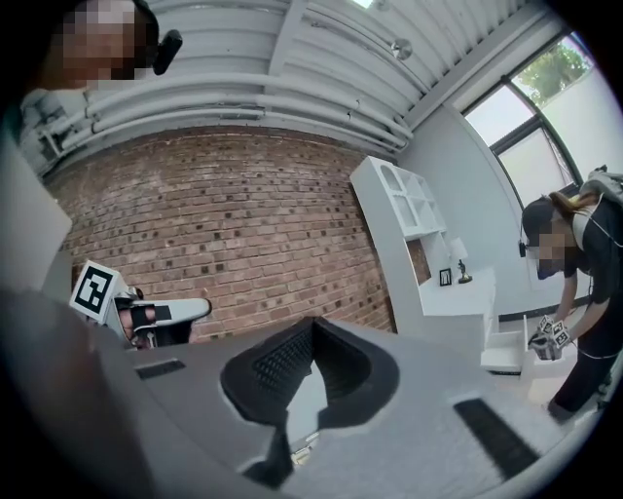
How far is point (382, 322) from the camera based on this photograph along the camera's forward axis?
3.142ft

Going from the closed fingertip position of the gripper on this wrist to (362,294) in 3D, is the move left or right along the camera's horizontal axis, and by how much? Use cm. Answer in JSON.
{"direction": "right", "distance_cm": 34.6}

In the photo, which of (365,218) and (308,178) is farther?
(365,218)

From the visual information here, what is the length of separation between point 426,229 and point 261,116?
1.757m

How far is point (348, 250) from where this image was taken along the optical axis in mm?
1023

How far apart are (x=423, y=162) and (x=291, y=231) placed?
6.449 feet

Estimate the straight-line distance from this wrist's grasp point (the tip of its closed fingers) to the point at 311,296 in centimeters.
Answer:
76.3

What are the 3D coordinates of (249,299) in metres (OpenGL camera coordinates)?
(-0.329, -0.279, -0.701)

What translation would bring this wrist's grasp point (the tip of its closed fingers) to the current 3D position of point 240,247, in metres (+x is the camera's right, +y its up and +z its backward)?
(-0.391, 0.045, -0.655)

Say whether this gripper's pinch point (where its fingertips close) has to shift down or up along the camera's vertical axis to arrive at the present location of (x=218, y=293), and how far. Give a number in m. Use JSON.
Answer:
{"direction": "down", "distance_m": 0.190}

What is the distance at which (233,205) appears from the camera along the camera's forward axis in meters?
0.807

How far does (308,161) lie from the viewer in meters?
1.146

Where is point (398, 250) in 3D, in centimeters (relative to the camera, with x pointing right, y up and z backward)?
(55.2, -3.5, -87.8)

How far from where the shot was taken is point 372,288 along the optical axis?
3.307 feet

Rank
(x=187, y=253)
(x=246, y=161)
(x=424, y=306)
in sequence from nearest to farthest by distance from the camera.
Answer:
(x=187, y=253)
(x=424, y=306)
(x=246, y=161)

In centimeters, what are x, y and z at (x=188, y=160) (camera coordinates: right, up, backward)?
(-87.3, 59.6, -75.7)

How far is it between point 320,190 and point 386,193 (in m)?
0.484

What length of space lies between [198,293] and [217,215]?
0.439 m

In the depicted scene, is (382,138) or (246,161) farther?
(382,138)

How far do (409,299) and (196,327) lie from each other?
4.035 ft

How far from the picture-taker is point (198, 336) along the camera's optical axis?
0.544 m

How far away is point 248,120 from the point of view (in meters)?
1.057

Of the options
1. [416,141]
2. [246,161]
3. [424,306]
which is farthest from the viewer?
[416,141]

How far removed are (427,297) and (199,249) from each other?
5.136 feet

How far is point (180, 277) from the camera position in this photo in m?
0.592

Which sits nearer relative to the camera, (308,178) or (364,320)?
(364,320)

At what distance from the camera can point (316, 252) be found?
3.037 feet
